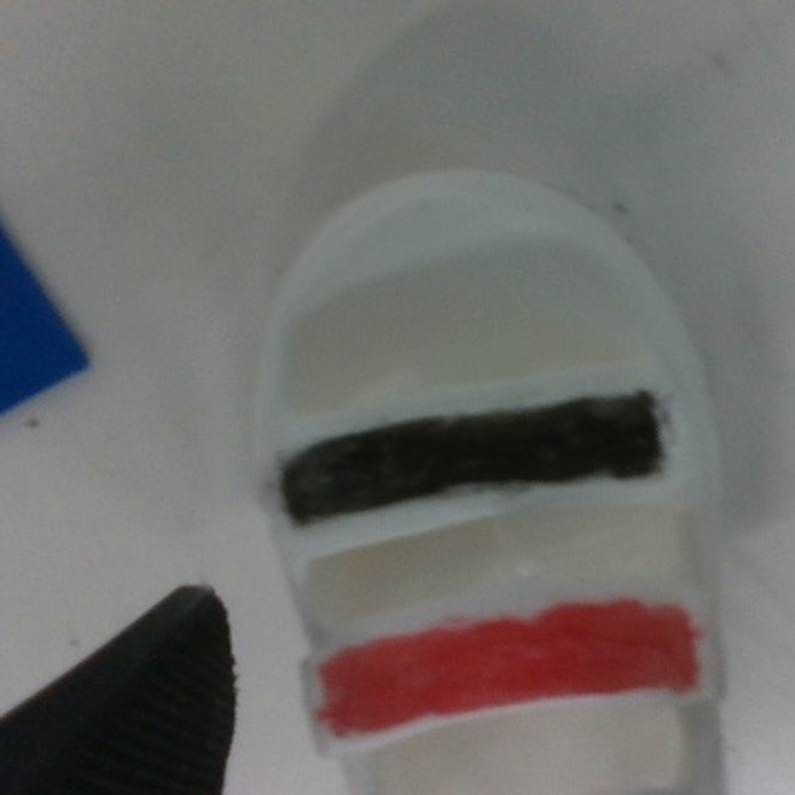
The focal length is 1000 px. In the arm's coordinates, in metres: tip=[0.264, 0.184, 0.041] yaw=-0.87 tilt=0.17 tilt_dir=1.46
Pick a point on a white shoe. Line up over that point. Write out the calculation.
White shoe: at (489, 509)
Where the gripper would land: (530, 661)
Gap right in the image ≈ -0.005 m
Gap up in the image ≈ 0.020 m
Image right, in the arm's axes = (cos(yaw), sin(yaw)) = (cos(-0.87), sin(-0.87)) = (0.645, -0.764)
Image up, in the arm's axes = (-sin(yaw), cos(yaw)) = (0.764, 0.645)
Move = gap right · image right + gap up · image up = -0.005 · (0.645, -0.764) + 0.020 · (0.764, 0.645) = (0.012, 0.017) m
Target = tip + move = (0.264, 0.184) + (0.012, 0.017) = (0.276, 0.201) m
Distance to move = √(0.012² + 0.017²) = 0.021 m
Lined up before moving (within 0.02 m)? 0.021 ≥ 0.02, so no
